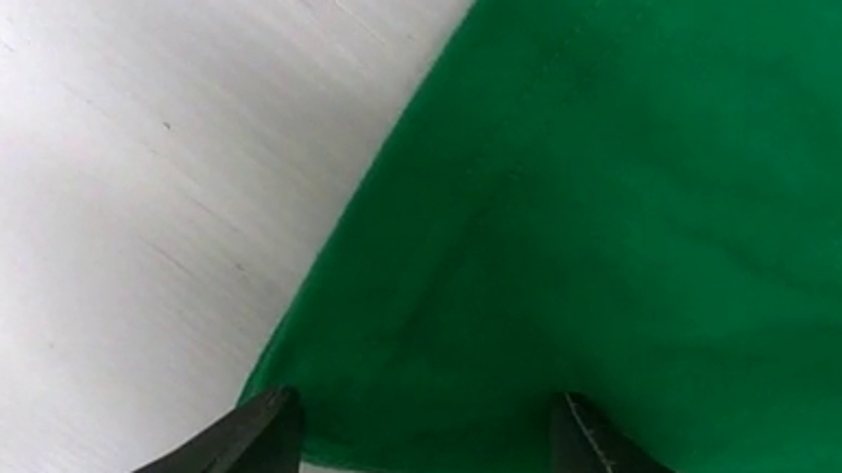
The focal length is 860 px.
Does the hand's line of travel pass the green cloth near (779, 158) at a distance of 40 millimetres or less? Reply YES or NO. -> NO
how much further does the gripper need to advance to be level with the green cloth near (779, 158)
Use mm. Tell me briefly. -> Roughly 21 millimetres.
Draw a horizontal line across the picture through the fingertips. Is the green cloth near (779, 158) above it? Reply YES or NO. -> YES.
